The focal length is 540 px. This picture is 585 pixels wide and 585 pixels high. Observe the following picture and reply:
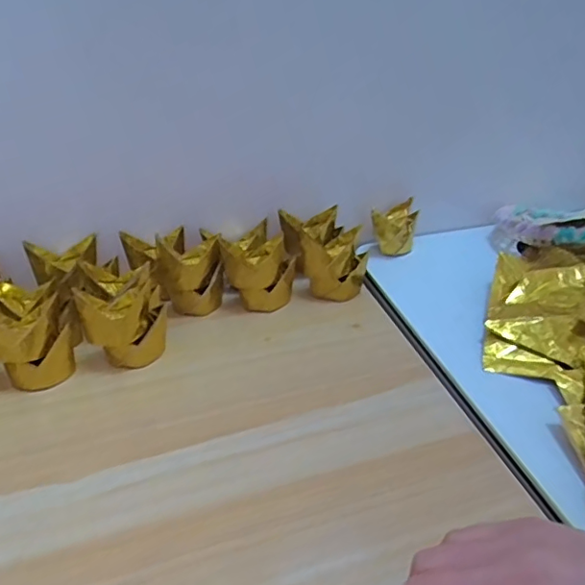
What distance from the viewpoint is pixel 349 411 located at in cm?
40.2

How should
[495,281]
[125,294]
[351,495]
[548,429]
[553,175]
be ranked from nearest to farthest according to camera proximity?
1. [351,495]
2. [548,429]
3. [125,294]
4. [495,281]
5. [553,175]

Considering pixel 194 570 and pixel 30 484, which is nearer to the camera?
pixel 194 570

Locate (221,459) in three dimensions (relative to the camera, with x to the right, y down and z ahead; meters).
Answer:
(-0.047, 0.111, 0.360)

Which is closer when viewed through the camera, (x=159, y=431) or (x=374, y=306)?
(x=159, y=431)

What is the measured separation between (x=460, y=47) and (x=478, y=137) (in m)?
0.128

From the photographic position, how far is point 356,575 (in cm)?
29.9

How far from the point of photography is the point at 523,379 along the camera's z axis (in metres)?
0.416

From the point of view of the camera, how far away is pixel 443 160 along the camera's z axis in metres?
0.868

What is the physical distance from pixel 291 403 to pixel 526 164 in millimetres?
547

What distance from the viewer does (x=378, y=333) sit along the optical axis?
18.29 inches

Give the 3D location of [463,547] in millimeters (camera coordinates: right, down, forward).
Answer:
(73, 108, 229)

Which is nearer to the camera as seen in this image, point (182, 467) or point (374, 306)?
point (182, 467)

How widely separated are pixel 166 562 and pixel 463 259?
0.462 m

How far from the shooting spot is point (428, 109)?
85.0 centimetres

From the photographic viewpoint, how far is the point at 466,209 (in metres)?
0.883

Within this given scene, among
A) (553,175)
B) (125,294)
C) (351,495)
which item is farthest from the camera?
(553,175)

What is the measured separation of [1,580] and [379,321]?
1.078 ft

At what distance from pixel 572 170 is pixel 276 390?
51.9 cm

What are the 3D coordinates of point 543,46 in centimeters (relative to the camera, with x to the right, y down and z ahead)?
(31.6, -31.0, 68.5)

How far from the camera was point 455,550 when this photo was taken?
229mm

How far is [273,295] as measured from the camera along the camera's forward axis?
1.625 ft

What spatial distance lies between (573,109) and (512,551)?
610 millimetres
